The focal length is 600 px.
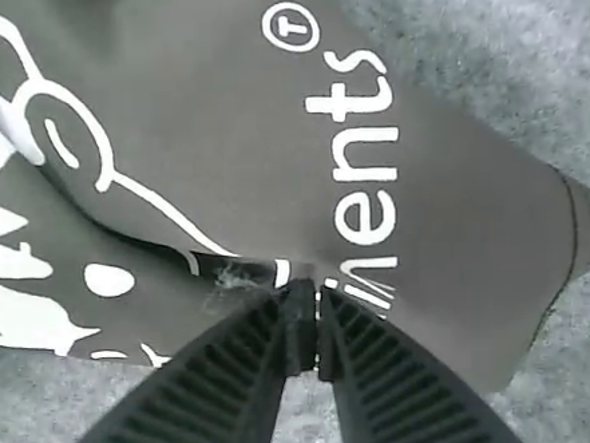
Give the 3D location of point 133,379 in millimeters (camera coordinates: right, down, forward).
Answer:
(-50, 49, 197)

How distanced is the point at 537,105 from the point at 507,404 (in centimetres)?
9.9

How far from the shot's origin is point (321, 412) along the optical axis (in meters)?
0.200

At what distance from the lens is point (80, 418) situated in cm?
20.2

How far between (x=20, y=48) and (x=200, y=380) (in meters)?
0.093

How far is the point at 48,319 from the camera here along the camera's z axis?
0.519 ft

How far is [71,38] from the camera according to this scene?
5.66 inches

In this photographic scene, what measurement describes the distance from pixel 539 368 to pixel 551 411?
0.017 meters

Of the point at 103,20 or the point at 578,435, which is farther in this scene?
the point at 578,435

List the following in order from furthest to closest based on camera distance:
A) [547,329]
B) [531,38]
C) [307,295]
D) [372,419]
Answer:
[547,329] → [531,38] → [307,295] → [372,419]

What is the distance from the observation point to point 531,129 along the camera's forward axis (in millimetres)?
171

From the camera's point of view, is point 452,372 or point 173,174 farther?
point 173,174

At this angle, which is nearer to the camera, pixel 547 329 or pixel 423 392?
pixel 423 392

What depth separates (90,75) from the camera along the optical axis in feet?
0.474

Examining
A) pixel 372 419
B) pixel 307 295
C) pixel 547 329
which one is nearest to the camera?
pixel 372 419

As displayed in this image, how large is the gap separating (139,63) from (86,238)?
44 millimetres

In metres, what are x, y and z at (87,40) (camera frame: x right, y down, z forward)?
(-0.048, -0.042, 0.144)

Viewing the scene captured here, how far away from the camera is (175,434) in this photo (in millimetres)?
90

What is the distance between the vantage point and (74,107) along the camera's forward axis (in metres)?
0.147

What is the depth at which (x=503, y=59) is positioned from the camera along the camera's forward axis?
166 mm

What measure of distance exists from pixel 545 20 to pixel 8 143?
0.143 metres

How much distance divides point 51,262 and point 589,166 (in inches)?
5.91

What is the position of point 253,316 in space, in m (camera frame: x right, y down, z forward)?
(-0.008, 0.018, 0.119)
